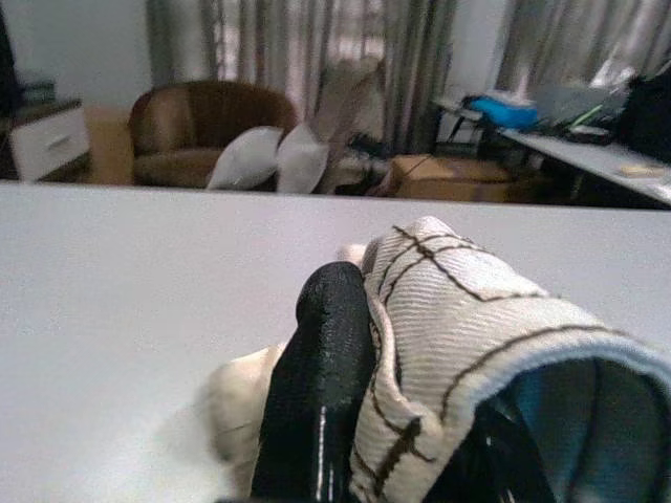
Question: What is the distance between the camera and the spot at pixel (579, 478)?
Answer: Around 77 mm.

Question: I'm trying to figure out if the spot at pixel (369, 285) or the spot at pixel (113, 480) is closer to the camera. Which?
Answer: The spot at pixel (369, 285).

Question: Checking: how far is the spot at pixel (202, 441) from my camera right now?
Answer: Around 276 mm.

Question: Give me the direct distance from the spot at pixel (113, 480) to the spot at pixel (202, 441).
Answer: Around 52 mm.

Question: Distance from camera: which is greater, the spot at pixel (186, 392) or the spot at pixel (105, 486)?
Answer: The spot at pixel (186, 392).

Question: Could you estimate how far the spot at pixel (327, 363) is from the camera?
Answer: Around 61 mm.

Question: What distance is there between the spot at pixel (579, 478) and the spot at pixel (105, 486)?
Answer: Around 263 mm.

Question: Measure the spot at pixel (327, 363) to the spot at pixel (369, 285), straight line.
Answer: Around 23 mm.

